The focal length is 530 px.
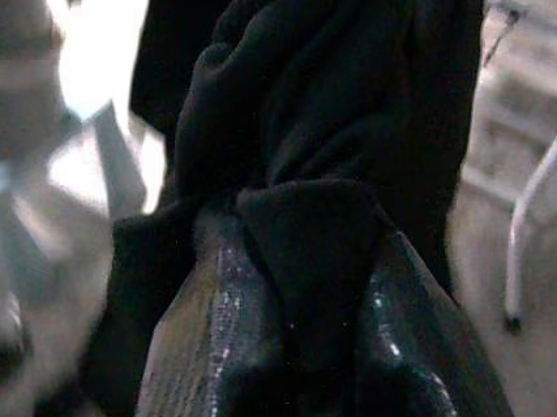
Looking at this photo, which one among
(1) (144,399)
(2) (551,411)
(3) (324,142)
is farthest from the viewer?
(2) (551,411)

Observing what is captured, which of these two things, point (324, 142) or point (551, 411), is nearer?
point (324, 142)

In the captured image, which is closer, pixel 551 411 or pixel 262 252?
pixel 262 252

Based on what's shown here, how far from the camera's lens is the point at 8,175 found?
0.76 meters

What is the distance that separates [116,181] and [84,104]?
0.633ft

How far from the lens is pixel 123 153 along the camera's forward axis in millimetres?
952

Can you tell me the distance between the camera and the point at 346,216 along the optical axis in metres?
0.07

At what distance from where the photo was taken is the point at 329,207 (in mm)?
64

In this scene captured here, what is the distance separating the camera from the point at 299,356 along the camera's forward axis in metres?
0.06

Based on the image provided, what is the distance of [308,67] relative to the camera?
0.263 feet

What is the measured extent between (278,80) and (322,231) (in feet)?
0.10

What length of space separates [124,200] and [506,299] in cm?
74.8

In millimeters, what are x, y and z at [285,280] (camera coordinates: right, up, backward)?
(1, -9, -63)

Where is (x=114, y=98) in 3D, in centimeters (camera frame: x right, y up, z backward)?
(-27.6, 18.5, -87.7)

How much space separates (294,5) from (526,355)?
100.6cm

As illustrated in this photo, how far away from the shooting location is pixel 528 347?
952mm

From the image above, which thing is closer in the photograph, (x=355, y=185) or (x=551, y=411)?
(x=355, y=185)

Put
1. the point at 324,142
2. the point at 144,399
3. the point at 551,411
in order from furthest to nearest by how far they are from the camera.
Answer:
the point at 551,411, the point at 324,142, the point at 144,399

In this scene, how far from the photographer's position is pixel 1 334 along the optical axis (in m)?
0.57

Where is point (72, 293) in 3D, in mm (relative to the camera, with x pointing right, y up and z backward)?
(-370, -153, -937)

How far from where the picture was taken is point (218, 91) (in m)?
0.09
